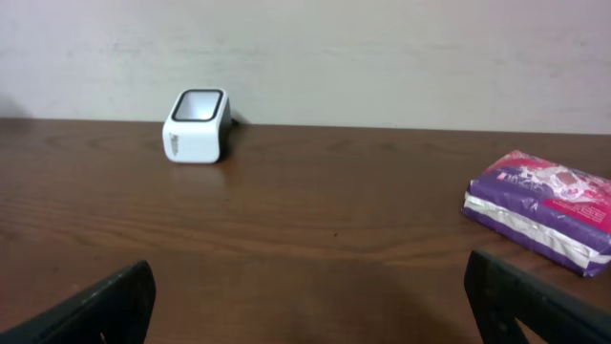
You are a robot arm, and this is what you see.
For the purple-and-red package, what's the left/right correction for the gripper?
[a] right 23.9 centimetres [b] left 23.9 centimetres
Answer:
a
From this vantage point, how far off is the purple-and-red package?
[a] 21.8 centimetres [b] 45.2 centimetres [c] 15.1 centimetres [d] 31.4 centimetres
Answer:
d
